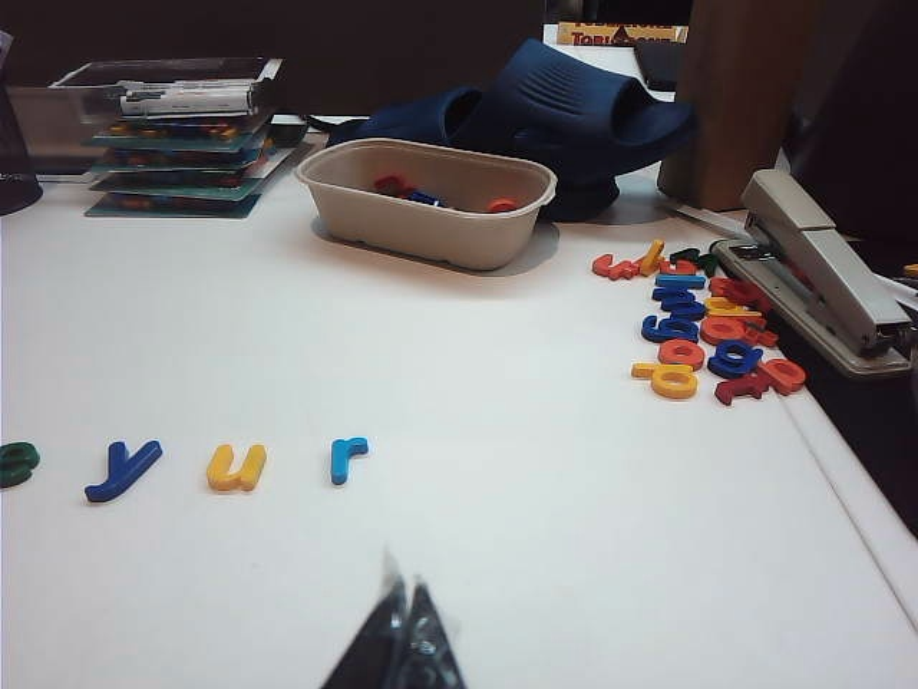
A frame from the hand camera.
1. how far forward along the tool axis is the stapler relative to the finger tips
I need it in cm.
28.5cm
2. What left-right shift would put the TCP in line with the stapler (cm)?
20.7cm right
